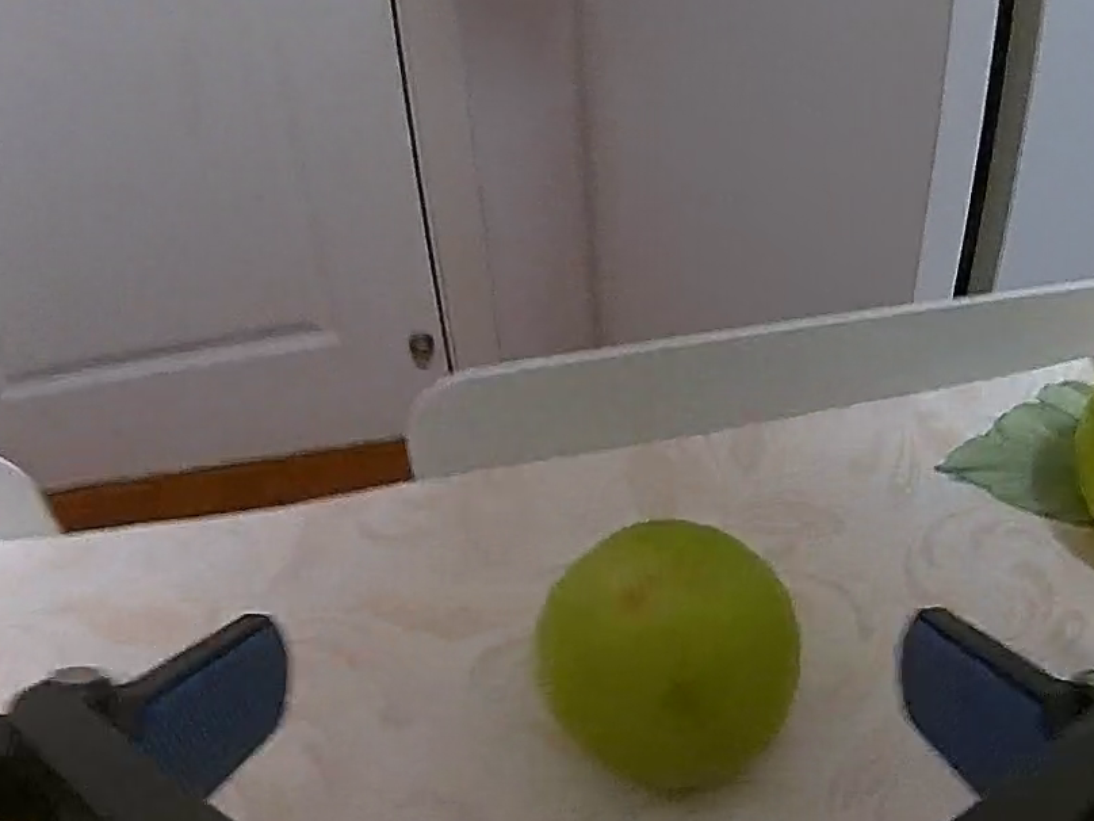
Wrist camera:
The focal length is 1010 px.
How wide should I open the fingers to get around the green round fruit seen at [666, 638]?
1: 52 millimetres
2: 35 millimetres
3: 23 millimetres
1
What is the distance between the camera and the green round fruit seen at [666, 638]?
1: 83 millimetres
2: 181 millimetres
2
